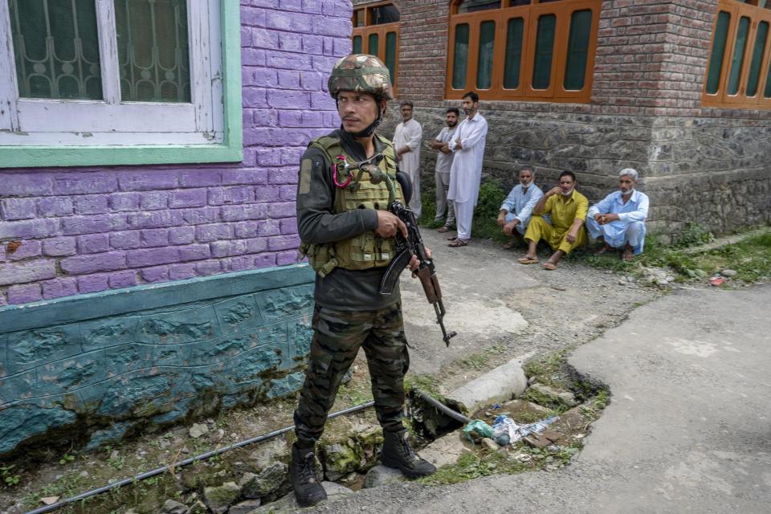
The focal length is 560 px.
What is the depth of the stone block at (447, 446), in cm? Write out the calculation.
Edge pixels: (423, 458), (464, 434)
Actual size ≈ 26.8 cm
Apparent size = √((464 − 423)² + (458 − 434)²) = 48 px
Depth = focal length × actual size / apparent size = 560 × 26.8 / 48 = 312.7 cm
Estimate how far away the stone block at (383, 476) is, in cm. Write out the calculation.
Edge pixels: (361, 486), (404, 477)
Actual size ≈ 22.7 cm
Apparent size = √((404 − 361)² + (486 − 477)²) = 44 px
Depth = focal length × actual size / apparent size = 560 × 22.7 / 44 = 288.9 cm
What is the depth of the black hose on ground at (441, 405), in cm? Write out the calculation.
Edge pixels: (410, 389), (469, 423)
Actual size ≈ 41.4 cm
Apparent size = √((469 − 410)² + (423 − 389)²) = 68 px
Depth = focal length × actual size / apparent size = 560 × 41.4 / 68 = 340.9 cm
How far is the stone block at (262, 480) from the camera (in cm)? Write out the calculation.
Edge pixels: (243, 497), (287, 466)
Actual size ≈ 29.4 cm
Apparent size = √((287 − 243)² + (497 − 466)²) = 54 px
Depth = focal length × actual size / apparent size = 560 × 29.4 / 54 = 304.9 cm
